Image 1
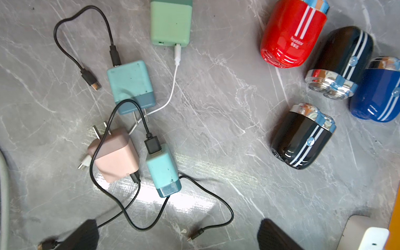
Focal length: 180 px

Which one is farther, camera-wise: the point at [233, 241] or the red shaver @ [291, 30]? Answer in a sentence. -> It's the point at [233, 241].
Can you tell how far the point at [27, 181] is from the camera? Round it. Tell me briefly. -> 7 inches, roughly.
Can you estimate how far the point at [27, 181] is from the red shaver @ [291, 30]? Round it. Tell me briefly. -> 13 inches
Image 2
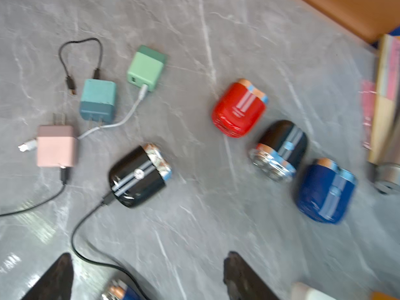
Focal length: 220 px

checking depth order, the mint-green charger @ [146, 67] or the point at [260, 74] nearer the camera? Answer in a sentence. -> The mint-green charger @ [146, 67] is in front.
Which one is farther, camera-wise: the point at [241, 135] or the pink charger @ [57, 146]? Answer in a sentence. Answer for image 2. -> The point at [241, 135] is further.
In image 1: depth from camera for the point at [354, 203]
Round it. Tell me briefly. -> Estimated at 12 inches.
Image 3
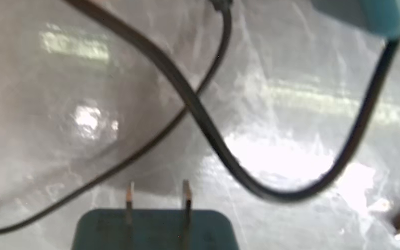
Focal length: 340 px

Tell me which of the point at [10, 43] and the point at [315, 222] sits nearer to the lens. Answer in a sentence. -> The point at [10, 43] is closer.
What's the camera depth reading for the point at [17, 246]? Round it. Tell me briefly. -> Depth: 6 inches.
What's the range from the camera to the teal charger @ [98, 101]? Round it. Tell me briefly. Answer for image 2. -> 10 inches, roughly.
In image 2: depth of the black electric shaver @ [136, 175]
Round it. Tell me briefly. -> Close to 9 inches.
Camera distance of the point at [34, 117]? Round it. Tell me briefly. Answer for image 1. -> About 7 inches.
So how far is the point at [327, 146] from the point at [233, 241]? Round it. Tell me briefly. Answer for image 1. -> roughly 7 inches
